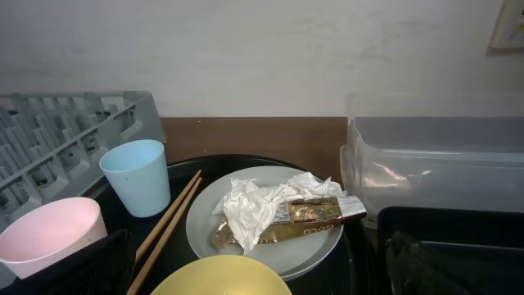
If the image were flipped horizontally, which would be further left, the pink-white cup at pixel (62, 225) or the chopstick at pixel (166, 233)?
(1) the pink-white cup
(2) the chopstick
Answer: 2
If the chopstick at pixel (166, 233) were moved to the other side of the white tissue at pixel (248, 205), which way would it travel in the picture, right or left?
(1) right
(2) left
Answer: 1
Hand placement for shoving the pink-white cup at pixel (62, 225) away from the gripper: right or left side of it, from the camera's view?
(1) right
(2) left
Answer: 1
